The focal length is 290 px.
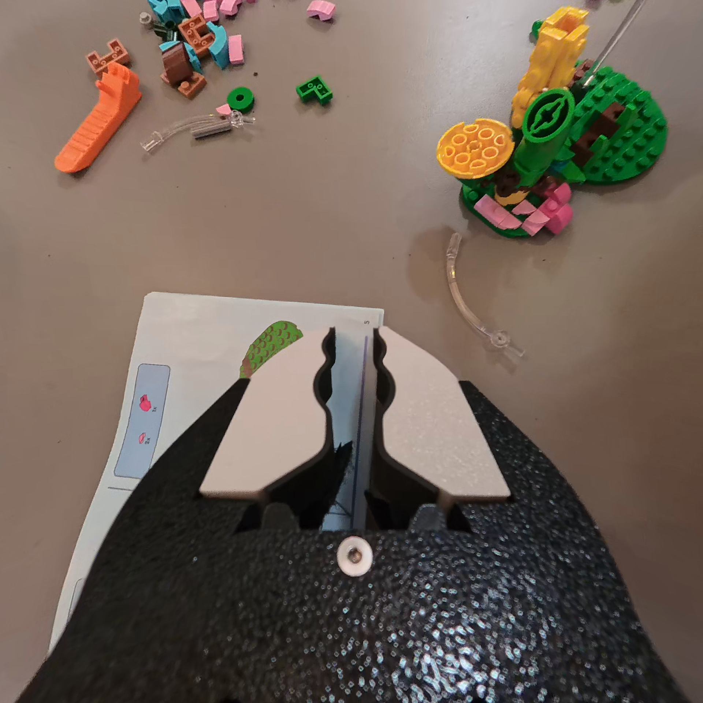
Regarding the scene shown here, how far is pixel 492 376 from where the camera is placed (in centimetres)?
14.1

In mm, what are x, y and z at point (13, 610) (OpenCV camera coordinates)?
(-156, 119, 136)

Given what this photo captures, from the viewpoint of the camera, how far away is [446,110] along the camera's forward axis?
0.552ft

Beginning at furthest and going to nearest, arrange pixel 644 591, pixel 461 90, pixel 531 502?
pixel 461 90, pixel 644 591, pixel 531 502

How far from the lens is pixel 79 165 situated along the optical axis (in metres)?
0.17

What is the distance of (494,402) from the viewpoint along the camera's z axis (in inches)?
5.48

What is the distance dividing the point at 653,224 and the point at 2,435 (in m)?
0.35

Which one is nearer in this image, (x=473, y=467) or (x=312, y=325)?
(x=473, y=467)

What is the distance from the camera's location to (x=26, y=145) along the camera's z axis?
0.18 metres

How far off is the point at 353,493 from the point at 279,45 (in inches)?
10.42

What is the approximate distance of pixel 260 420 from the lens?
0.261 ft

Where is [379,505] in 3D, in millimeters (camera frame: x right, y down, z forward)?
(13, 70, 133)

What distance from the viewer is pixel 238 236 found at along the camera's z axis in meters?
0.16

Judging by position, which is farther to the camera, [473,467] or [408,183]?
[408,183]

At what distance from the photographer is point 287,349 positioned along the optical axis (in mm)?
108

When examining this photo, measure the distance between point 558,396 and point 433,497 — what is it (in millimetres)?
108

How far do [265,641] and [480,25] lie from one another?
287 millimetres

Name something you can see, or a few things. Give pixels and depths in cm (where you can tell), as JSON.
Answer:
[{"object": "orange brick separator", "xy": [99, 121], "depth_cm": 17.5}, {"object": "thin clear rod", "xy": [616, 34]}, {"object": "open instruction booklet", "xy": [213, 334], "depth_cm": 15.4}]
